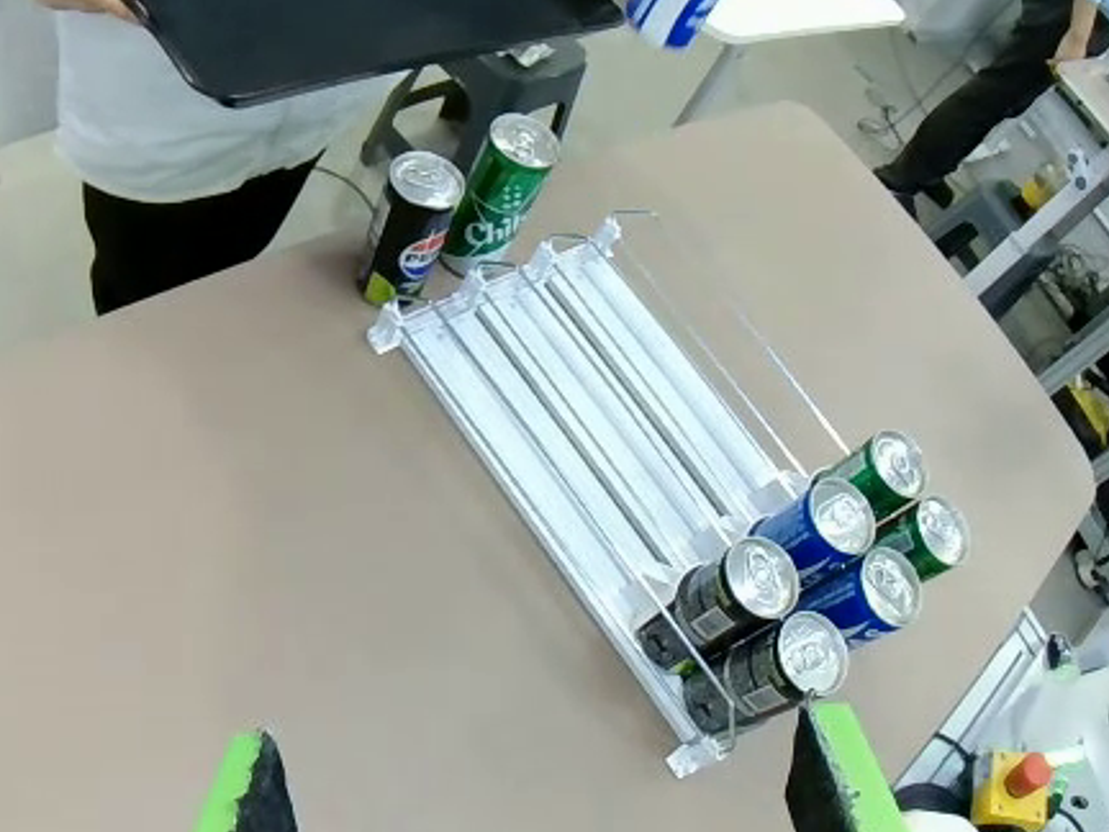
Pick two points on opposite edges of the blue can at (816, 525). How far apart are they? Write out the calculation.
True size ≈ 4.8 cm
Endpoints: (799, 501), (844, 564)
Size in the image = √((844 - 799)² + (564 - 501)²) = 77 px
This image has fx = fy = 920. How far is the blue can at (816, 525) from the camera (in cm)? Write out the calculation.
Depth = focal length × true size / size in the image = 920 × 4.8 / 77 = 57.4 cm
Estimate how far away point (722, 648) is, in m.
0.572
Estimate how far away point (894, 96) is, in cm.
285.1
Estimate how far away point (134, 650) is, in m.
0.518
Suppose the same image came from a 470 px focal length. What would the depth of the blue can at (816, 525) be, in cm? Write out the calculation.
Depth = focal length × true size / size in the image = 470 × 4.8 / 77 = 29.3 cm
